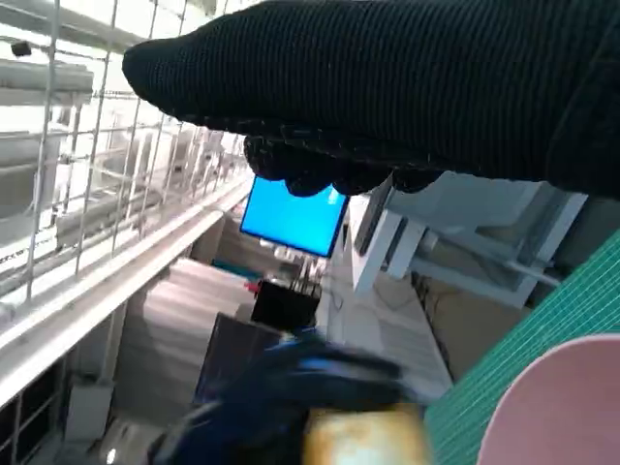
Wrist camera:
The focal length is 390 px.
Input: what is distance of the glove near x=387, y=87 to the camera
Give it in m.
Output: 0.062 m
Input: I'm checking: point x=259, y=53 further than 0.1 m from the camera? Answer yes or no.
Output: no
Input: I want to know how far point x=212, y=68 is from the camera. Give it in m.
Output: 0.071 m
Input: Does point x=296, y=26 sit beyond the 0.16 m mark from the camera? Answer yes or no.
Output: no
Input: I want to know how far point x=295, y=126 is from the camera. Give it in m.
Output: 0.071 m
